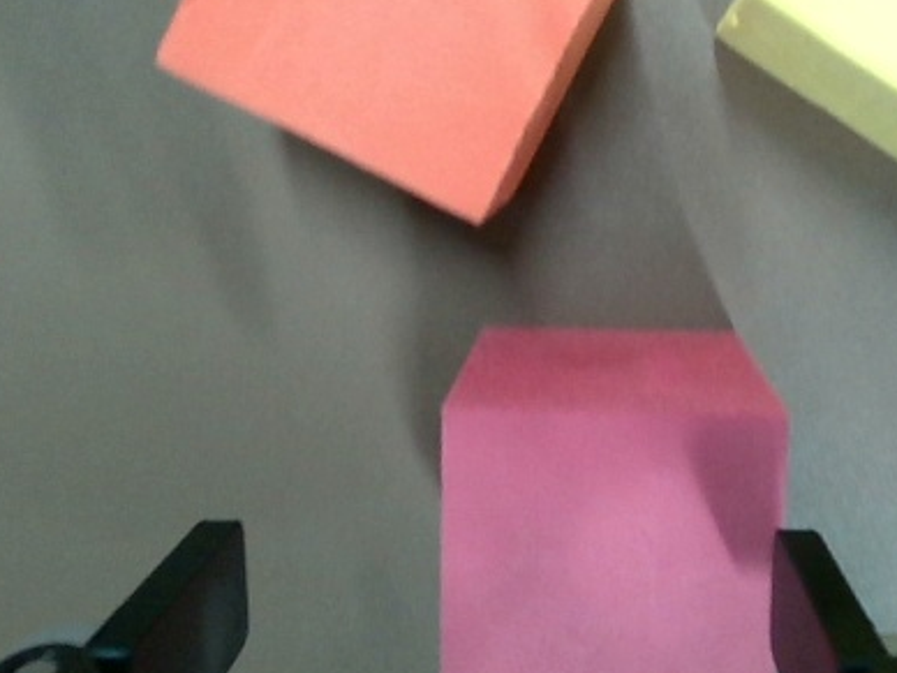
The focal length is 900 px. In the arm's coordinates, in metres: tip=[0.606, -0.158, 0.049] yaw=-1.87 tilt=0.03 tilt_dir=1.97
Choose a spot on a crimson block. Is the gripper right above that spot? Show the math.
Crimson block: at (611, 519)
Where the gripper would land: (510, 575)
Gap right in the picture: about 0.018 m
Gap up in the picture: about 0.013 m
Picture right, in the arm's axes = (cos(yaw), sin(yaw)) = (cos(-1.87), sin(-1.87)) = (-0.295, -0.956)
Picture up, in the arm's axes = (-sin(yaw), cos(yaw)) = (0.956, -0.295)
Move = gap right * picture right + gap up * picture up = 0.018 * (-0.295, -0.956) + 0.013 * (0.956, -0.295) = (0.007, -0.021) m
Target = tip + move = (0.606, -0.158) + (0.007, -0.021) = (0.613, -0.179) m
Distance to move = sqrt(0.007^2 + (-0.021)^2) = 0.022 m
Lined up (within 0.02 m)? 0.022 >= 0.02, so no
